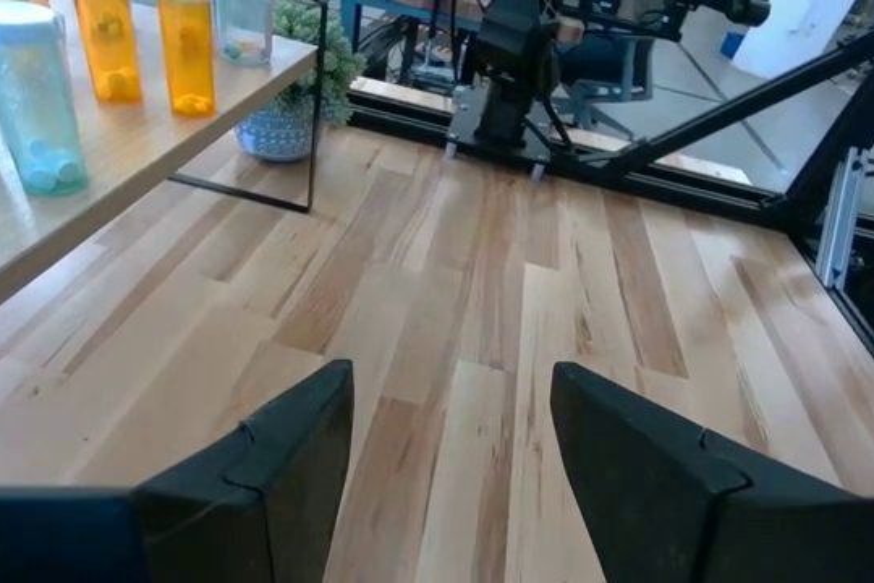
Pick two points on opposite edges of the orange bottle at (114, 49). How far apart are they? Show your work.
Real span ≈ 2.3 cm
Opposite edges: (86, 54), (134, 46)
Span in the image = √((134 − 86)² + (54 − 46)²) = 49 px
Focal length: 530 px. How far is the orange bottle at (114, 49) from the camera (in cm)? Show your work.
Depth = focal length × real span ÷ span in the image = 530 × 2.3 ÷ 49 = 24.9 cm
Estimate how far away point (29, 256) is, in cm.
17.6
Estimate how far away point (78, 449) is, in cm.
27.6
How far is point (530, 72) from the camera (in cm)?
57.5
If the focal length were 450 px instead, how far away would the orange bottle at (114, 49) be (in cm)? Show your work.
Depth = focal length × real span ÷ span in the image = 450 × 2.3 ÷ 49 = 21.1 cm
